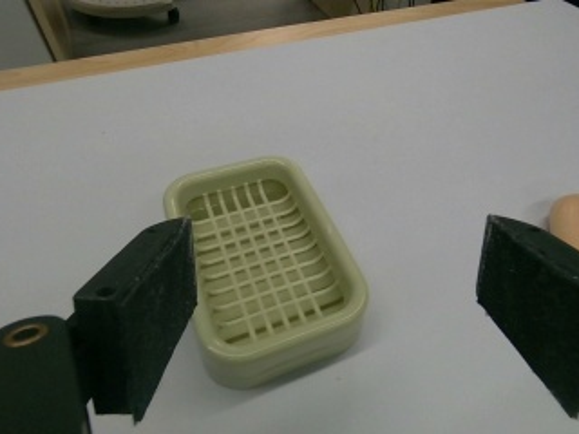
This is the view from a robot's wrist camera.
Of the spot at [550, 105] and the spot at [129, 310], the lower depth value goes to the spot at [129, 310].
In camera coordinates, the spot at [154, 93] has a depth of 345 millimetres.
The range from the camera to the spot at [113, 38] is 1628 millimetres.
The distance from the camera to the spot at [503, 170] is 294 millimetres.
